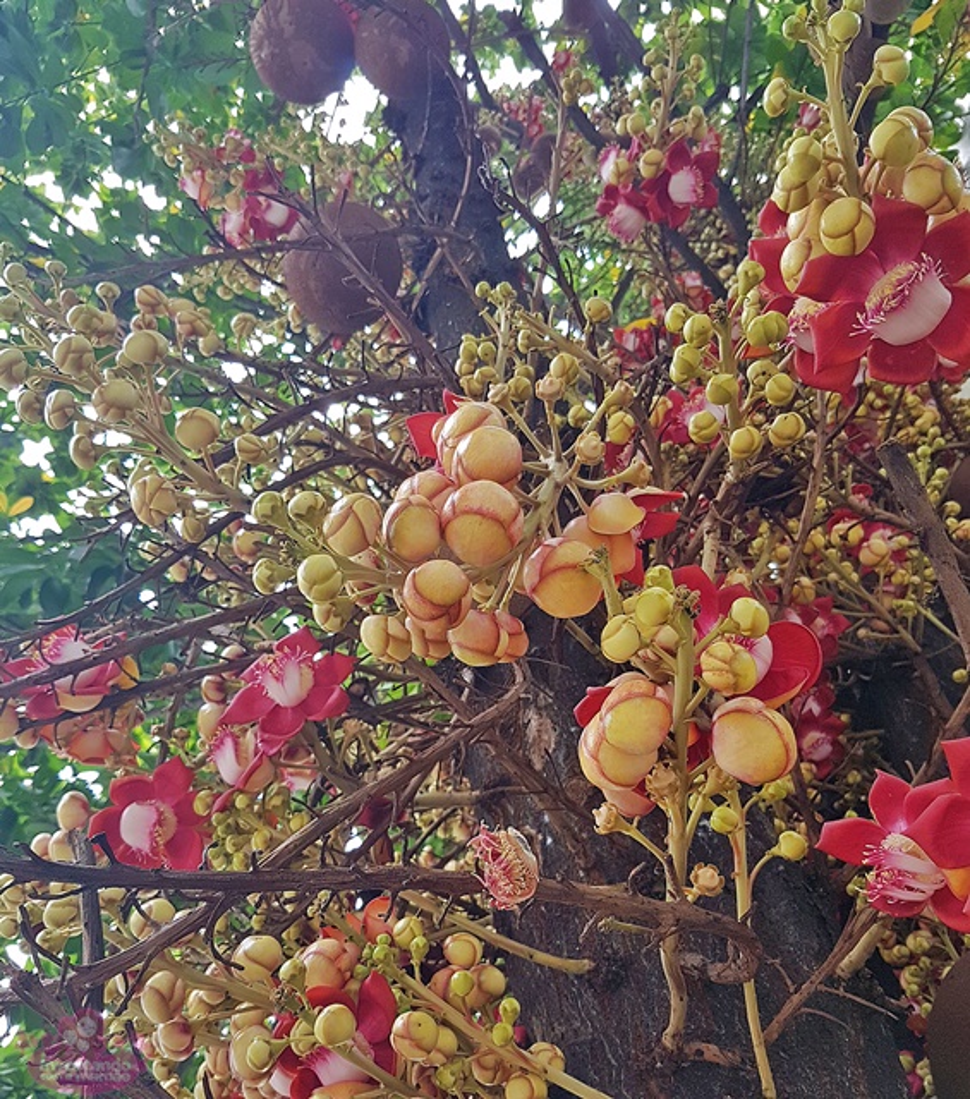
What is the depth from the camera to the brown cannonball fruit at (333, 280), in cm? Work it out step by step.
Edge pixels: (342, 202), (343, 341)
Real span parallel to the image plane ≈ 23.4 cm
Span in the image = √((343 - 342)² + (341 - 202)²) = 139 px
Focal length ≈ 930 px
Distance from the camera = focal length × real span / span in the image = 930 × 23.4 / 139 = 156.6 cm
